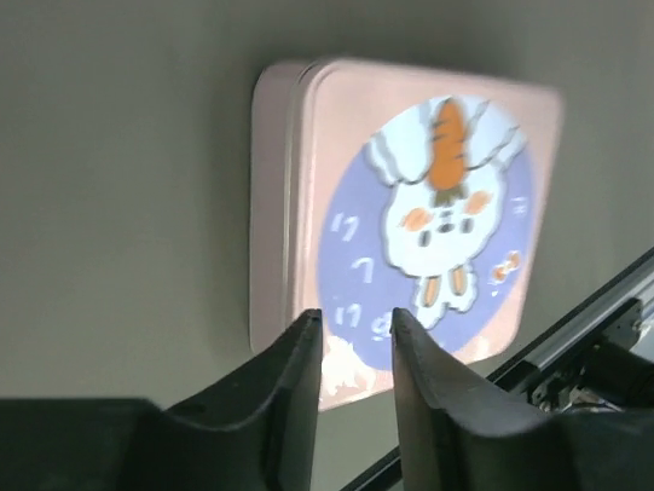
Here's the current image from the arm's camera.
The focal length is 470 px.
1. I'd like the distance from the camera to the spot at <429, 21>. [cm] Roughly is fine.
29
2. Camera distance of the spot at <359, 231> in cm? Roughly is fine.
24
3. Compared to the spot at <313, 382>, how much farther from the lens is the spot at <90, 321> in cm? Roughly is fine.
13
